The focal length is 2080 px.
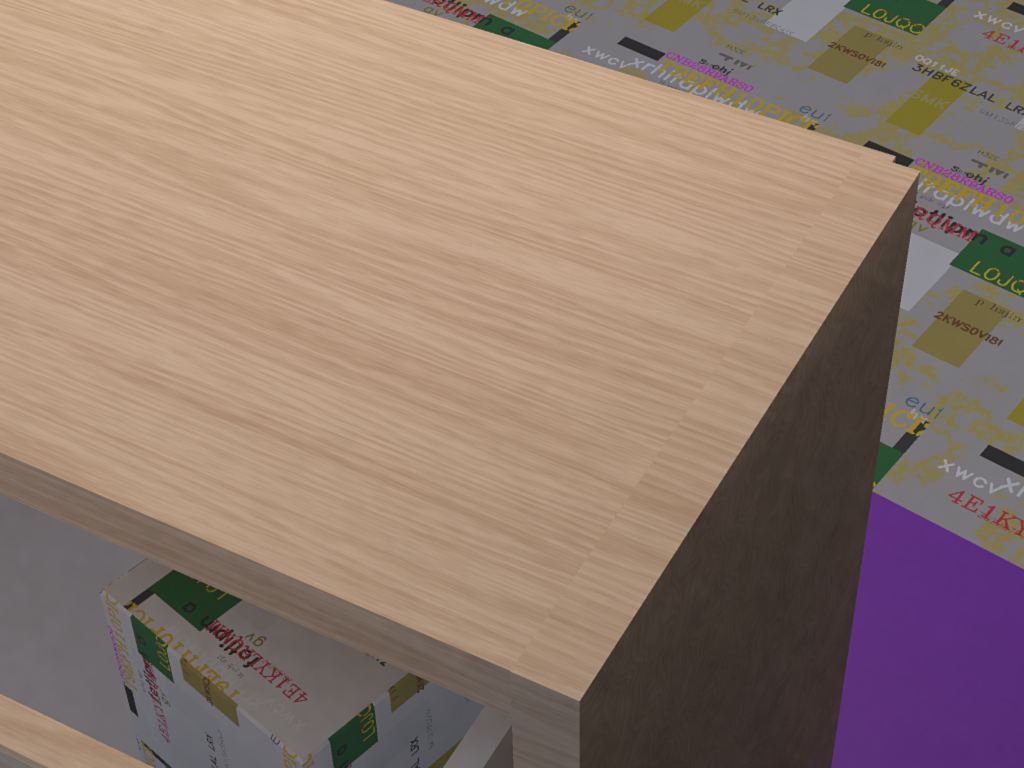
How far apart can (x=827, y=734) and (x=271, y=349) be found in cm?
29.0

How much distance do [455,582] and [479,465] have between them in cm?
3.5

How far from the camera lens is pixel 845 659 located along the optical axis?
687 millimetres

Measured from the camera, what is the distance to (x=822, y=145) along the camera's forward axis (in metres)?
0.553

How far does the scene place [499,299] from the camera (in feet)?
1.682

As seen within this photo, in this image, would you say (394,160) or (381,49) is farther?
(381,49)

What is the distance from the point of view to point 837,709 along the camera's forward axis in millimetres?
705

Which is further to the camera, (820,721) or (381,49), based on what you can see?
(820,721)

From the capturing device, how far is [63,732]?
1.461ft

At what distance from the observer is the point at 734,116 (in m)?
0.563

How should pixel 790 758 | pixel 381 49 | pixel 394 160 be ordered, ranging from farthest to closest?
pixel 790 758 > pixel 381 49 > pixel 394 160

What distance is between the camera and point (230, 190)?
545 mm

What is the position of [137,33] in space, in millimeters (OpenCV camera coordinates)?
(-107, -101, 596)

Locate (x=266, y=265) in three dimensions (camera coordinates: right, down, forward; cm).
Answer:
(-6.2, -3.0, 52.4)

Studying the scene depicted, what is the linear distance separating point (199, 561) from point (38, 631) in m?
0.198

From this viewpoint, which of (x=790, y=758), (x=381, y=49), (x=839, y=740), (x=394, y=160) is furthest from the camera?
(x=839, y=740)

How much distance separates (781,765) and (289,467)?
24.1 centimetres

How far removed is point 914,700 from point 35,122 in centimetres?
45.0

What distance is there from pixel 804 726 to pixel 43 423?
28.6 cm

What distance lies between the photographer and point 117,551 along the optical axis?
0.667 metres

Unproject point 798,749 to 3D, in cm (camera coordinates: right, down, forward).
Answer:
(9.2, 11.7, 66.5)

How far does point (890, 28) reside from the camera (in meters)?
2.209

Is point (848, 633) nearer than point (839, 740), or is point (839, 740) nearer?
point (848, 633)
